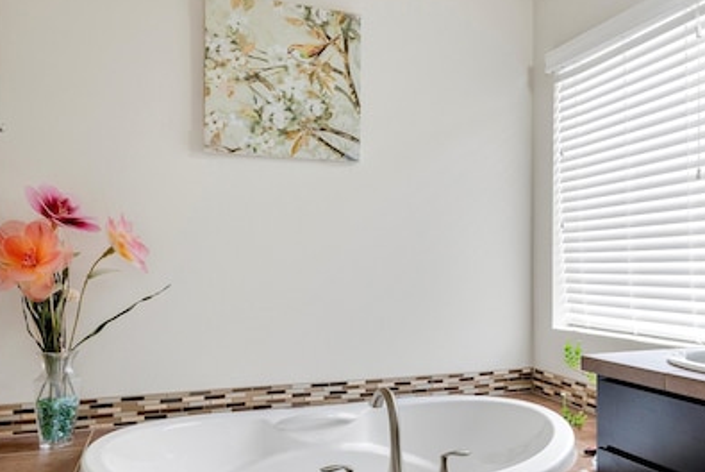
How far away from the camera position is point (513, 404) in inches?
90.6

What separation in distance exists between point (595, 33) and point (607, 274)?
0.96 meters

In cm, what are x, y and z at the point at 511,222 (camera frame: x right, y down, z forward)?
(75, -6, 281)

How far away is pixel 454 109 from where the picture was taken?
275 cm

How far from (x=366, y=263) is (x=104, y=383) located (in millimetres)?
1080

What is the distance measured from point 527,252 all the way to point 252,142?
4.37 ft

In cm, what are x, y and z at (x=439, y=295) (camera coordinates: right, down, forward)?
(39, 27, 268)

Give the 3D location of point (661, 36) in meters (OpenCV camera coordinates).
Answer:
(1.10, -0.71, 2.11)

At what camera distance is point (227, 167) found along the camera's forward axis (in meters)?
2.47

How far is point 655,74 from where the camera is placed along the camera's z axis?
2131mm

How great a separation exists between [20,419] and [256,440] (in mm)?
807

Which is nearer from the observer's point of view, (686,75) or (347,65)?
(686,75)

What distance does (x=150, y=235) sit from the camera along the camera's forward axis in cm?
239

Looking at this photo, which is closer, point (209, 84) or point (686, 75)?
point (686, 75)

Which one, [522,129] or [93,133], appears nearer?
[93,133]

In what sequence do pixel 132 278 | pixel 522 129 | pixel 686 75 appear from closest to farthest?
1. pixel 686 75
2. pixel 132 278
3. pixel 522 129

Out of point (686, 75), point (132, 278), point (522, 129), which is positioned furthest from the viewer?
point (522, 129)

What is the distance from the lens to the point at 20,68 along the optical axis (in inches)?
91.6

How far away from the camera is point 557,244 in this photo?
8.74ft

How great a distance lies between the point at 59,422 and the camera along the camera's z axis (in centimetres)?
211

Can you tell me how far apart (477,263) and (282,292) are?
887 mm

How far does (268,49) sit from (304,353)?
3.94 ft

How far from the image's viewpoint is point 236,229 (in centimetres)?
246
